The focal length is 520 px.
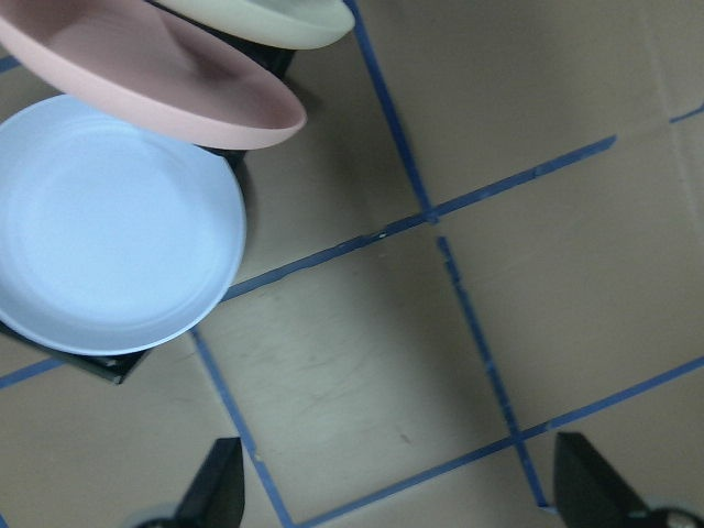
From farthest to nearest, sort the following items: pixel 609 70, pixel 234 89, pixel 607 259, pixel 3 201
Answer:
pixel 607 259 → pixel 609 70 → pixel 3 201 → pixel 234 89

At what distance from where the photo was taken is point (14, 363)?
0.463 meters

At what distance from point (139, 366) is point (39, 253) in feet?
0.426

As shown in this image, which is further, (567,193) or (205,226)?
(567,193)

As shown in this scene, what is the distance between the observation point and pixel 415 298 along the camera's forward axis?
0.480m

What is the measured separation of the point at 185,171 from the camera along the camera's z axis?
0.431 metres

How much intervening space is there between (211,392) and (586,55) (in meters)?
0.453

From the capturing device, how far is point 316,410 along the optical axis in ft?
1.621

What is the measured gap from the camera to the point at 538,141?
45.8cm

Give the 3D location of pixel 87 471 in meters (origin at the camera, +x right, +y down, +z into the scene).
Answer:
(-0.260, 0.199, 0.488)

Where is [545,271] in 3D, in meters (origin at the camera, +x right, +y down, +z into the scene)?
(0.173, 0.008, 0.484)

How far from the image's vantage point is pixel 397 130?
0.447m

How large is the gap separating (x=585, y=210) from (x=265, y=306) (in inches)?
12.11

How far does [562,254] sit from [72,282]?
1.434ft

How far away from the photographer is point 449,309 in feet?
1.591

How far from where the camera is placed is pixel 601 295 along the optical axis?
49.4 cm

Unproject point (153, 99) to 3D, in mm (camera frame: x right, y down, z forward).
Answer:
(-103, -81, 254)

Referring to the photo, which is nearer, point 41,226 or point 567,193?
point 41,226

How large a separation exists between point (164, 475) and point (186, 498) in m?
0.439

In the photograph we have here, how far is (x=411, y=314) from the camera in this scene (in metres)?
0.483

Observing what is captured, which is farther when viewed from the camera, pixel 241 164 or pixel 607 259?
pixel 607 259

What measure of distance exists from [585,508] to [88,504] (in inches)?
20.45

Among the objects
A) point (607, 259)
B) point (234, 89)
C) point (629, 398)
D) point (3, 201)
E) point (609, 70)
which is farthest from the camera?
point (629, 398)
